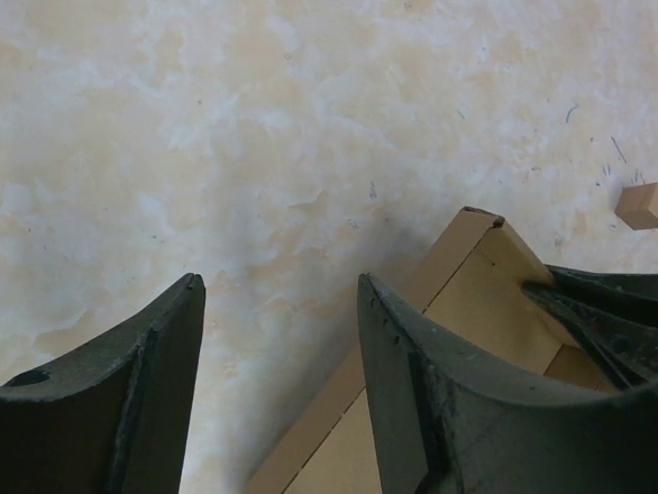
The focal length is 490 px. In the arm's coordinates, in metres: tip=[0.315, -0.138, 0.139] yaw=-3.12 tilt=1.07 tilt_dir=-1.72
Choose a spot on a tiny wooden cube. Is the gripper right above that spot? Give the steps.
Tiny wooden cube: at (647, 201)
Spot straight below the gripper: (211, 296)
Gap right in the image ≈ 0.315 m
Gap up in the image ≈ 0.072 m
Image right, in the arm's axes = (cos(yaw), sin(yaw)) = (cos(-3.12), sin(-3.12)) = (-1.000, -0.022)
Image up, in the arm's axes = (-sin(yaw), cos(yaw)) = (0.022, -1.000)
Move = gap right × image right + gap up × image up = 0.315 × (-1.000, -0.022) + 0.072 × (0.022, -1.000) = (-0.313, -0.079) m
Target = tip + move = (0.315, -0.138) + (-0.313, -0.079) = (0.002, -0.217) m
Length of the move = √((-0.313)² + (-0.079)²) = 0.323 m
Lined up (within 0.02 m)? 0.323 ≥ 0.02, so no
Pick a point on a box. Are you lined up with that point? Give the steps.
Box: at (448, 277)
Spot straight below the gripper: (211, 296)
Gap right in the image ≈ 0.104 m
Gap up in the image ≈ 0.009 m
Image right, in the arm's axes = (cos(yaw), sin(yaw)) = (cos(-3.12), sin(-3.12)) = (-1.000, -0.022)
Image up, in the arm's axes = (-sin(yaw), cos(yaw)) = (0.022, -1.000)
Move = gap right × image right + gap up × image up = 0.104 × (-1.000, -0.022) + 0.009 × (0.022, -1.000) = (-0.104, -0.011) m
Target = tip + move = (0.315, -0.138) + (-0.104, -0.011) = (0.211, -0.149) m
Length of the move = √((-0.104)² + (-0.011)²) = 0.105 m
Lined up (within 0.02 m)? 0.105 ≥ 0.02, so no
